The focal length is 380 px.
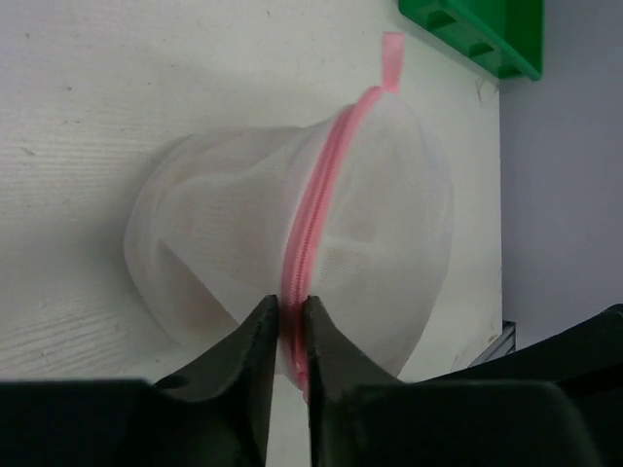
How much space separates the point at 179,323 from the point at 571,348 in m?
0.208

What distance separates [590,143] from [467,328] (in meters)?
0.374

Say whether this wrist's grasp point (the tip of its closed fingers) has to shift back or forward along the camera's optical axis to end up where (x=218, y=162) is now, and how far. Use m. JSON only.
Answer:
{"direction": "forward", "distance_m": 0.097}

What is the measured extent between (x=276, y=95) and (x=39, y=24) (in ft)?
0.516

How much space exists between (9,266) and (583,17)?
81.4 centimetres

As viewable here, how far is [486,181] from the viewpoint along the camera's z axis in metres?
0.635

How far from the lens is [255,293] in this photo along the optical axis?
168 mm

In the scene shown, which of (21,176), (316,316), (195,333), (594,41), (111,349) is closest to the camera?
(316,316)

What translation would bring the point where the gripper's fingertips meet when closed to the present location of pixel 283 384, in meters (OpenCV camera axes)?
(-0.021, 0.102, 0.175)

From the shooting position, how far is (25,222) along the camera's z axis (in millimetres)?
190

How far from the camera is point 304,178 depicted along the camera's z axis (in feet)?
0.505

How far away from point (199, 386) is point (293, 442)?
30.9 centimetres

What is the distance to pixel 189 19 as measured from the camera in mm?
249

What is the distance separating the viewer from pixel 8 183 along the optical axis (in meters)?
0.185

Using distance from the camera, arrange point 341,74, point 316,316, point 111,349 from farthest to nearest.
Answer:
1. point 341,74
2. point 111,349
3. point 316,316

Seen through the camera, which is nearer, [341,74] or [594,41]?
[341,74]

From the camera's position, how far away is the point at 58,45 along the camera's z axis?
198mm

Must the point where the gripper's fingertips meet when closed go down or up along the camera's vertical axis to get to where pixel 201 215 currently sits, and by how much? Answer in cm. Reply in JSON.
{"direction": "up", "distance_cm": 3.6}

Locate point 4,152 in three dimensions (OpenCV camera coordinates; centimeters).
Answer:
(-15.3, -4.1, 18.3)

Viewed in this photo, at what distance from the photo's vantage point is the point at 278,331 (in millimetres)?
139

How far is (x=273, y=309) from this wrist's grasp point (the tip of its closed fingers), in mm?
23

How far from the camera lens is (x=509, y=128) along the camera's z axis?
0.704 meters

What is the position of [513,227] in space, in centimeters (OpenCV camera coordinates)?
(37.7, -1.8, 72.7)

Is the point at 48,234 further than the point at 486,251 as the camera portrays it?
No

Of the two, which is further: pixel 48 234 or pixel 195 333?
pixel 195 333

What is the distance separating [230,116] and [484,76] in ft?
1.667

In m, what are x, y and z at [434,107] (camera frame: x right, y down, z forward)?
(0.153, -0.170, 0.496)
